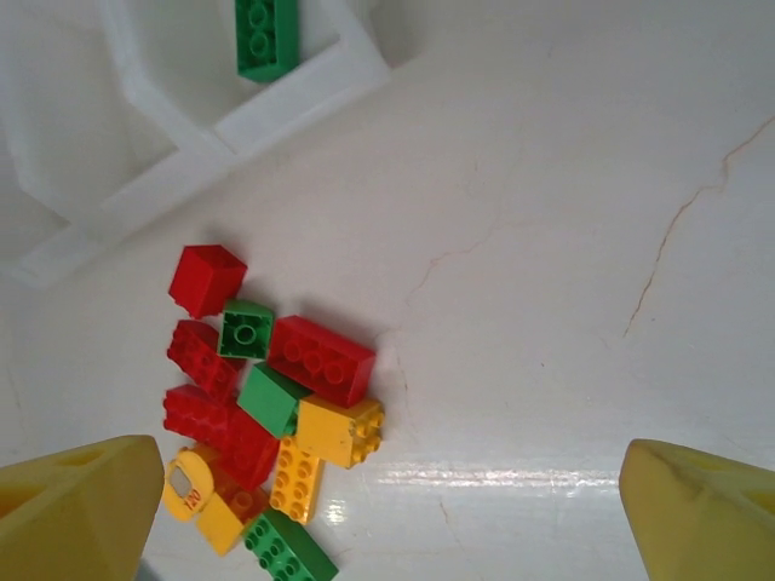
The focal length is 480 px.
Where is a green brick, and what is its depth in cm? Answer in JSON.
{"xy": [246, 329], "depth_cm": 31.9}
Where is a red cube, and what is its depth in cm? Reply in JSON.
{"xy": [208, 275], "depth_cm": 30.5}
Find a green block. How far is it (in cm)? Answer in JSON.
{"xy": [268, 23], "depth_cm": 27.3}
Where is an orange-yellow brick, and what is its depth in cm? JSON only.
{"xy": [297, 481], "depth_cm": 31.6}
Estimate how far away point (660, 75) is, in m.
0.209
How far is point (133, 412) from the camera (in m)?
0.407
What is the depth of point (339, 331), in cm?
30.0
